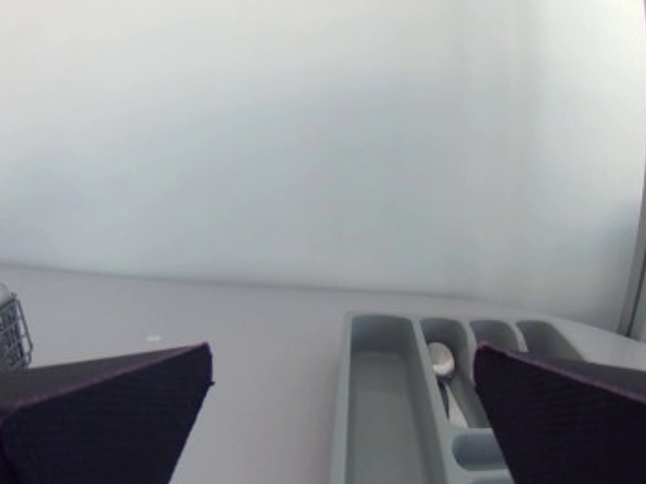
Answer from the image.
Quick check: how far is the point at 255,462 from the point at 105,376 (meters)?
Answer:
0.31 m
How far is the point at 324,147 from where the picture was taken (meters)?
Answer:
0.77 m
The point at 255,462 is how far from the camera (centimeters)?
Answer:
32 cm
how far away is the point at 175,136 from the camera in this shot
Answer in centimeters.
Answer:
77 cm
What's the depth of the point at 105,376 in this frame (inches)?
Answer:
3 in
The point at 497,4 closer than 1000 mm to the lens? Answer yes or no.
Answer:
Yes
